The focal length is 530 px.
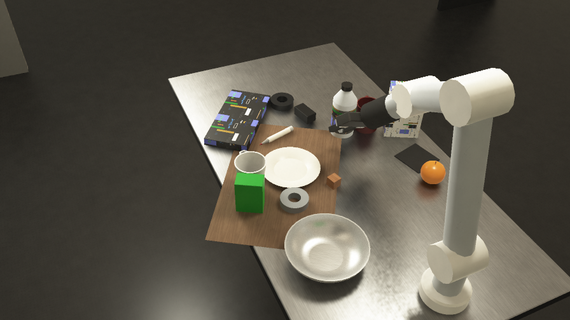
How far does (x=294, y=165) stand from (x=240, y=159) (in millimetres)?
164

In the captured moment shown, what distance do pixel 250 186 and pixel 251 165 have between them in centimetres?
12.2

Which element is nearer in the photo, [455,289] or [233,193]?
[455,289]

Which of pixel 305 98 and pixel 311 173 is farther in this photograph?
pixel 305 98

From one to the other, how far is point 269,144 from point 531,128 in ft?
5.621

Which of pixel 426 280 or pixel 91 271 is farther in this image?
pixel 91 271

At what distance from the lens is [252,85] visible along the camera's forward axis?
1.674 metres

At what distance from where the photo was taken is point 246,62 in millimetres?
1774

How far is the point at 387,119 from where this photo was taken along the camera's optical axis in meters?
1.232

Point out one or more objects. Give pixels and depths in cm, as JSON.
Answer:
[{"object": "tile", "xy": [415, 157], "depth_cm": 143.1}, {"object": "marker", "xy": [278, 135], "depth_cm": 147.3}, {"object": "box", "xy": [305, 113], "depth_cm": 152.5}]

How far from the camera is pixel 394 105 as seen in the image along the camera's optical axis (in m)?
1.202

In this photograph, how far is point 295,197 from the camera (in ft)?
4.299

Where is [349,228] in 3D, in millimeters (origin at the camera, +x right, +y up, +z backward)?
(147, -156, -1205)

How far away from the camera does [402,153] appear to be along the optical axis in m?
1.440

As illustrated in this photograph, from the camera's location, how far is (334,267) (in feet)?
3.790

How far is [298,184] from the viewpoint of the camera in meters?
1.331

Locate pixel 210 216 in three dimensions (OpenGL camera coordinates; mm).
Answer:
(-301, -229, -2154)

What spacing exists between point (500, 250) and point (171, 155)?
160.0cm
